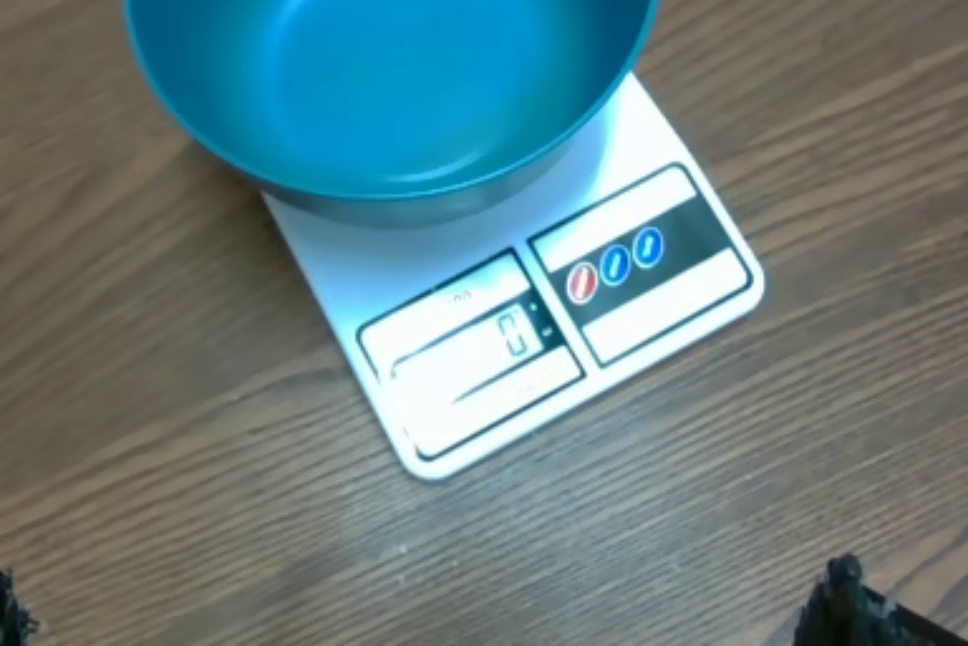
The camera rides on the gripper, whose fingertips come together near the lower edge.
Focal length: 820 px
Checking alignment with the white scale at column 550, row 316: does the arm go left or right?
Right

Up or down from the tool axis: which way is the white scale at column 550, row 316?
Down

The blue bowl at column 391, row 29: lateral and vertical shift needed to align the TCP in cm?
Left: 1.1 cm, up: 3.6 cm

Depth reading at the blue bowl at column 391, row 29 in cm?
31.7 cm

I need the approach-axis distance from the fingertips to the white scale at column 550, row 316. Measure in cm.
20.3 cm

